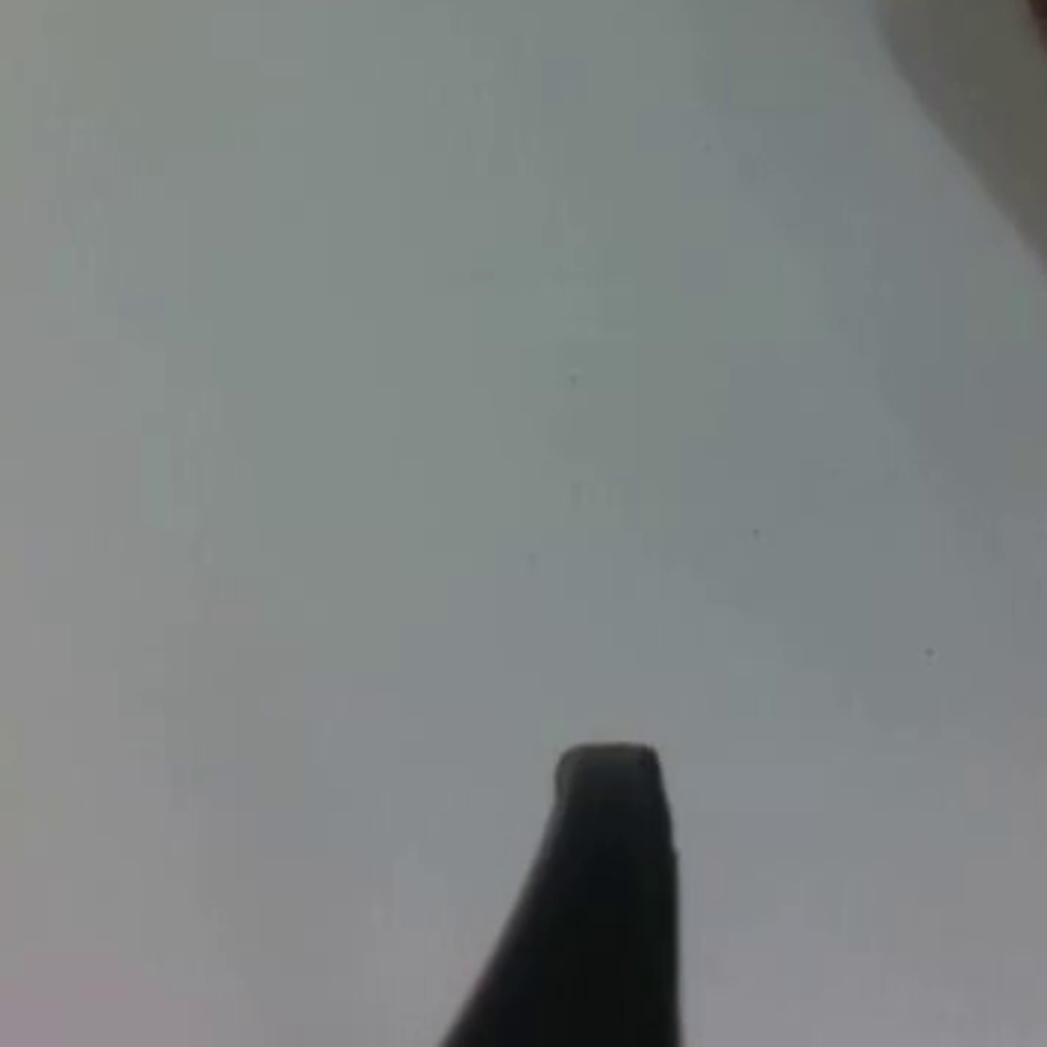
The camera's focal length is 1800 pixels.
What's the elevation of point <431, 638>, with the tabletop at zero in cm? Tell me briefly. It's 0.0 centimeters up.
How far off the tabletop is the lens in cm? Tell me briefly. It's 41.7 centimeters up.
